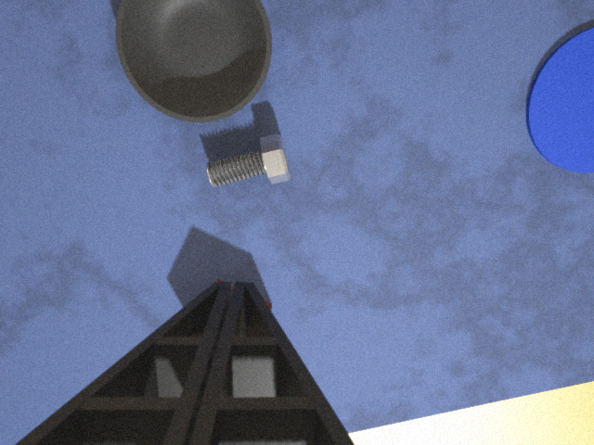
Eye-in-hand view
Query: To grab the bowl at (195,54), do I steer left or right?
1: right
2: left
Result: 2
Query: From the fingertips, how far forward (along the gripper axis) is point (432,2)?
1: 5 centimeters
2: 19 centimeters
3: 10 centimeters
Result: 2
Query: pointing line of jaws within 2.3 centimeters of point (290,203)
1: Yes
2: No
Result: 2
